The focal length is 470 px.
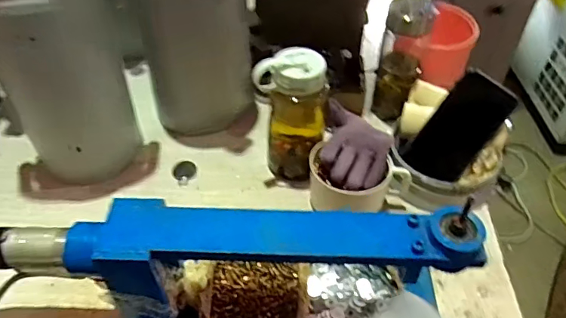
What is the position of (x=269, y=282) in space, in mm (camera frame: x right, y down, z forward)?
(-16, 142, 541)

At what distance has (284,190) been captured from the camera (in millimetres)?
691

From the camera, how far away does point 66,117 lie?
0.624 m

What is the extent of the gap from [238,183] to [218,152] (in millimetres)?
82

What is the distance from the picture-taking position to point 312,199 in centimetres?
67.0

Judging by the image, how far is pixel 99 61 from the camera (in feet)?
2.011

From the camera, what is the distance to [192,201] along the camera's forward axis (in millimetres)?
663

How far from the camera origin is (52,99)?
0.596 metres

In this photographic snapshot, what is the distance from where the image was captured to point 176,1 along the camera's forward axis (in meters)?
0.618

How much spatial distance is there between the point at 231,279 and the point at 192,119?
0.315 metres

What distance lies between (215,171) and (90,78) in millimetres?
220

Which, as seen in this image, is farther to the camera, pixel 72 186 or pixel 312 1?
pixel 312 1

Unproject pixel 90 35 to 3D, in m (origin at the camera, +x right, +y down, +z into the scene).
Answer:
(-0.237, -0.152, 0.581)

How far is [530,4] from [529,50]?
1.877 ft

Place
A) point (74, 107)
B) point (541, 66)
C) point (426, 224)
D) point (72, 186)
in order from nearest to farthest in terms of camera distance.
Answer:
point (426, 224) → point (74, 107) → point (72, 186) → point (541, 66)

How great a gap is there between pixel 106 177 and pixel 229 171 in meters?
0.183

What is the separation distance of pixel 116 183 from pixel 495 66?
1.150 m

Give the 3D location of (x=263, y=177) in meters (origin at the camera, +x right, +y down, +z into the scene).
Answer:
(-0.029, 0.027, 0.710)

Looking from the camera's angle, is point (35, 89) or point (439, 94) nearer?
point (35, 89)

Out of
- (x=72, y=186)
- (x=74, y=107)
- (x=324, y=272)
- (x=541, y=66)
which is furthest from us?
(x=541, y=66)

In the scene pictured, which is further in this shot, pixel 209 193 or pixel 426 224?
pixel 209 193

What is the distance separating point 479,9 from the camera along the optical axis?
1.321 m

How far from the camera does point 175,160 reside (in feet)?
2.423
